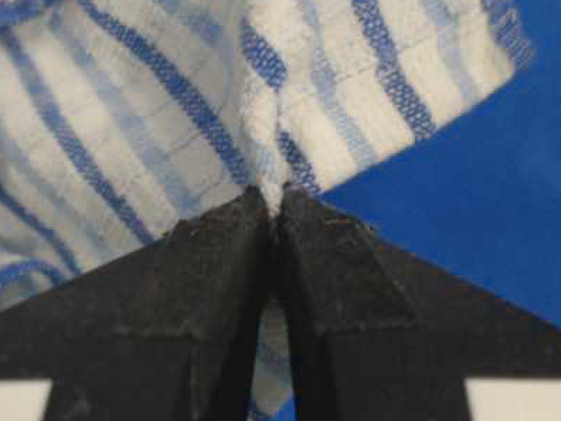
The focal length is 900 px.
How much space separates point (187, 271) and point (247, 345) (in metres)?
0.03

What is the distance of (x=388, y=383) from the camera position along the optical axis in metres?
0.09

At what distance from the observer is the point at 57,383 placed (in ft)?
0.27

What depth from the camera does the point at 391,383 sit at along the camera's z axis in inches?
3.46

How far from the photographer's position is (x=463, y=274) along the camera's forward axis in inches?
8.99

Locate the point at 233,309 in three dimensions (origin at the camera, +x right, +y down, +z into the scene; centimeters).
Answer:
(-0.6, 1.3, 11.5)

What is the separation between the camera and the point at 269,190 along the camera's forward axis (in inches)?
6.00

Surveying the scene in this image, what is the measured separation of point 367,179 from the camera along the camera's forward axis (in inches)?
9.11

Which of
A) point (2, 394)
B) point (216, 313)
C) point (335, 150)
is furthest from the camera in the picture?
point (335, 150)

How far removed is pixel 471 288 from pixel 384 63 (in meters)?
0.09

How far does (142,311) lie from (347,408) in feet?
0.09

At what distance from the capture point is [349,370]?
0.09 meters

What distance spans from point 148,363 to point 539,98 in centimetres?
16.7

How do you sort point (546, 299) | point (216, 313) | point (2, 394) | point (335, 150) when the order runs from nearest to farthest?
point (2, 394)
point (216, 313)
point (335, 150)
point (546, 299)

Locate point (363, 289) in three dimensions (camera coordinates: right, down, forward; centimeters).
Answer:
(1.0, 0.9, 10.7)

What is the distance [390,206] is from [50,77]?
0.09 metres

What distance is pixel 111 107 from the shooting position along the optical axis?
19.8 cm

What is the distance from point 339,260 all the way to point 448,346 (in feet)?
0.10

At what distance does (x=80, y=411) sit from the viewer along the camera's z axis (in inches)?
3.05

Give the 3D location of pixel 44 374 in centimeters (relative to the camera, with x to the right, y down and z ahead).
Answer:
(-2.2, 1.5, 8.5)

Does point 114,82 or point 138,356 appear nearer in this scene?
point 138,356

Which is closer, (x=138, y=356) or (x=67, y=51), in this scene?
(x=138, y=356)

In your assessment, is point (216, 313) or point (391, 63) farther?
point (391, 63)
